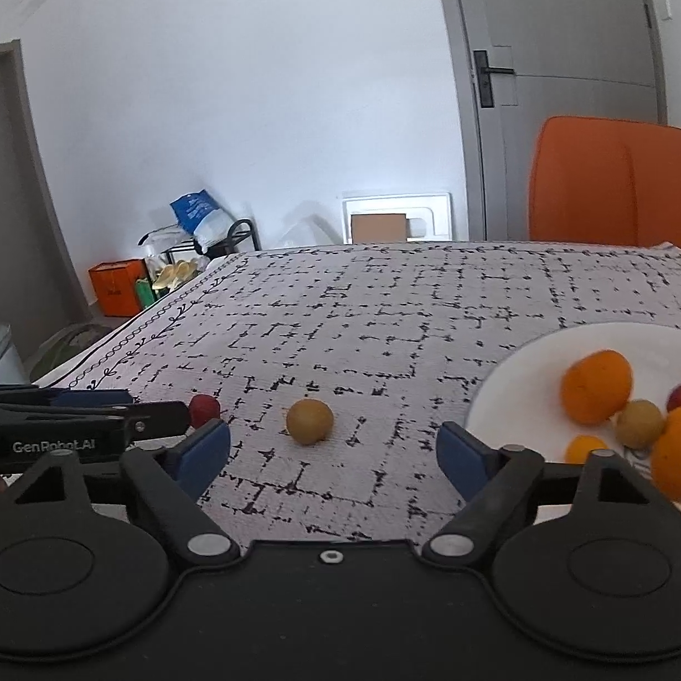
Judging by the image, how wide do you think the yellow-brown fruit at <309, 420> is, in cm? Leave out the unit.
Answer:
2.8
Please compare the red fruit at <204, 408> and the white plate at <514, 372> and say which is nearer to the camera.
Answer:
white plate
